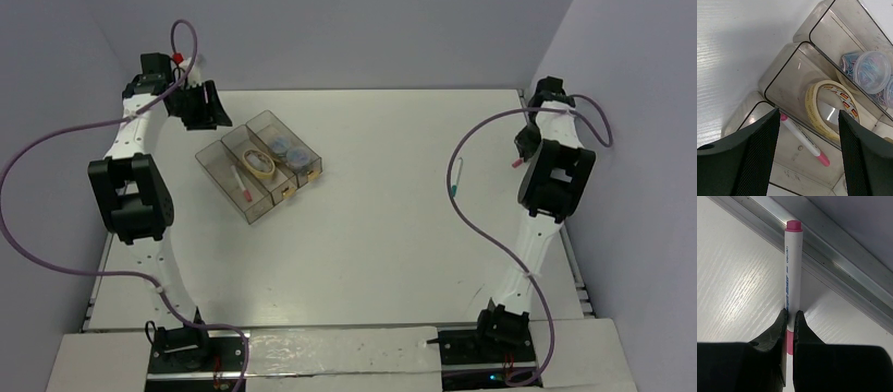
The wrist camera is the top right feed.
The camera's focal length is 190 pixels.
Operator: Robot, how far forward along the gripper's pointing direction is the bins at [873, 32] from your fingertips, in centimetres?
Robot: 14.2 centimetres.
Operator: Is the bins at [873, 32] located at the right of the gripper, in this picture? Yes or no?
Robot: Yes.
